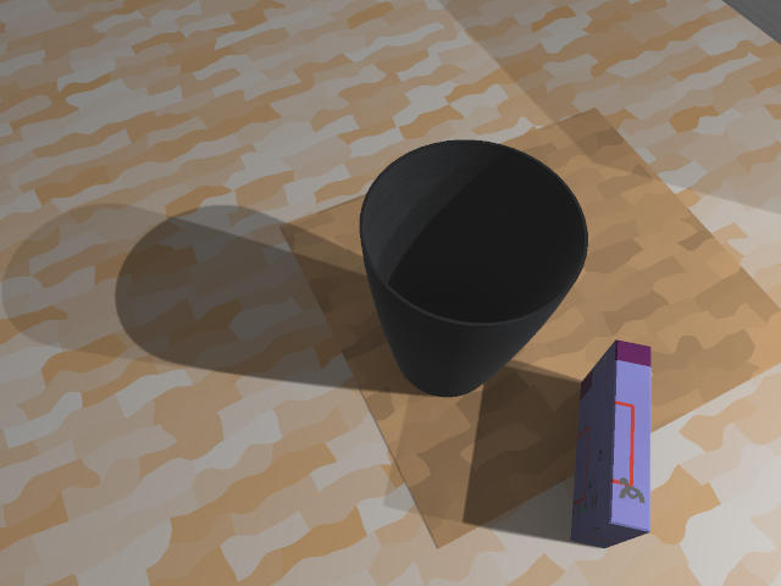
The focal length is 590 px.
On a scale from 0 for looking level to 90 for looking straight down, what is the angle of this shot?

60°

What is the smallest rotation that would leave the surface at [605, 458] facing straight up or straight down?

89°

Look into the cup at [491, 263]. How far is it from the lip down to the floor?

0.12 m

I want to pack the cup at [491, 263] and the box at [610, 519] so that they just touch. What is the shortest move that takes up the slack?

0.04 m

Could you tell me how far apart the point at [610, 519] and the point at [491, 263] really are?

0.14 m

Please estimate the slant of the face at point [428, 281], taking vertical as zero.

10°

